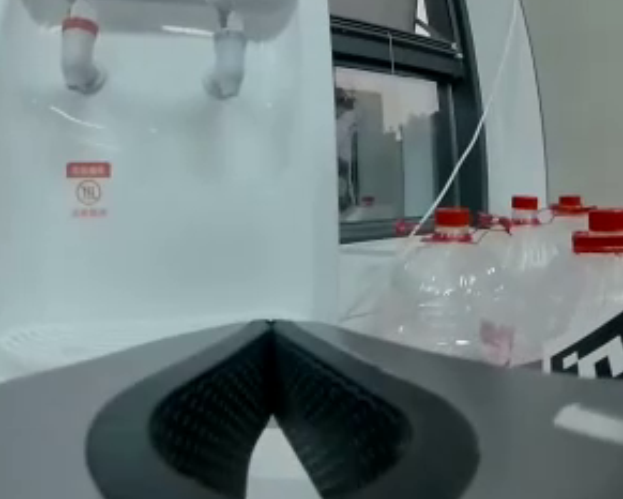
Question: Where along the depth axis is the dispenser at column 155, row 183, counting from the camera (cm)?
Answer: Looks like 23.0 cm.

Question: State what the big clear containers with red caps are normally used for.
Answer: Holding and storing liquid, such as water.

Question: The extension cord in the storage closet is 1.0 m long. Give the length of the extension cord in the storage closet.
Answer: 1.0 m

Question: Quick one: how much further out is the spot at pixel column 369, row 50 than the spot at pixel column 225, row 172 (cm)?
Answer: The spot at pixel column 369, row 50 sits 69.7 cm further back.

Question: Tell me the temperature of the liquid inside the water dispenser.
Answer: Can't tell from the photo.

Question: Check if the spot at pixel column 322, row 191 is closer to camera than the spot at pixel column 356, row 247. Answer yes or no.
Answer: yes

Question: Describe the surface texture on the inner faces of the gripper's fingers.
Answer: The inner faces are dark and covered in rows of small raised bumps or ridges.

